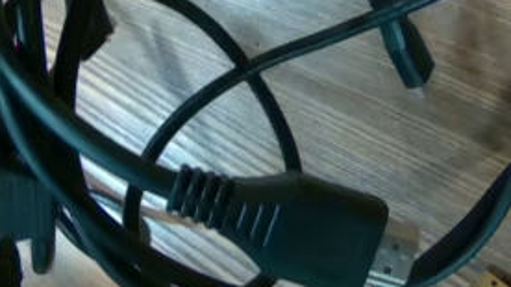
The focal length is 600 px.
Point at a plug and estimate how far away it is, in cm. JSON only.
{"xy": [308, 224], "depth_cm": 11.9}
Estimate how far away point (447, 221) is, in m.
0.242
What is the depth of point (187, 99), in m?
0.305
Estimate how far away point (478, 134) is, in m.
0.234
